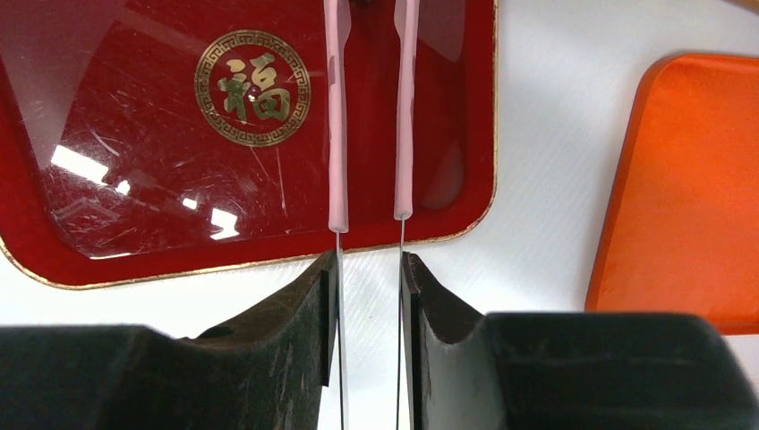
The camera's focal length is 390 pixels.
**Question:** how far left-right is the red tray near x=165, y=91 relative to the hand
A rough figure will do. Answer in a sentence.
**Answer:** To line the gripper up with the red tray near x=165, y=91, it needs to move 10 cm to the left.

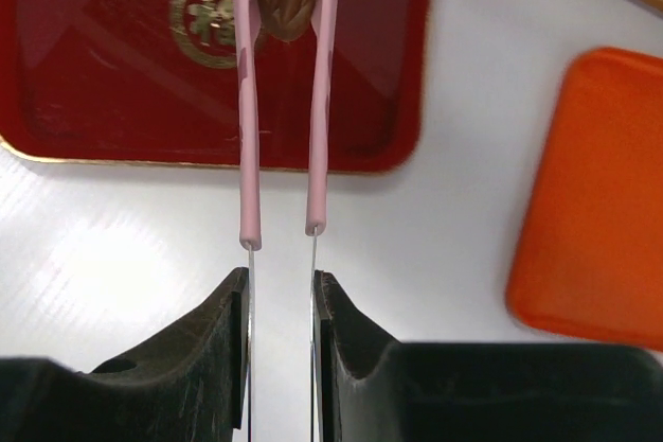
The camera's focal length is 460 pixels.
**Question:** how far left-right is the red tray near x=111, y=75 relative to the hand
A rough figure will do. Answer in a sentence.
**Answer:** To line the gripper up with the red tray near x=111, y=75, it needs to move 10 cm to the left.

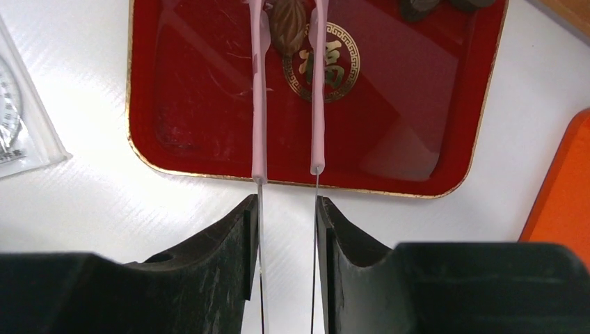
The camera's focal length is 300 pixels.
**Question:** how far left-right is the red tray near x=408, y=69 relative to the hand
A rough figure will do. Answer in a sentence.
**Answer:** To line the gripper up with the red tray near x=408, y=69, it needs to move 9 cm to the right.

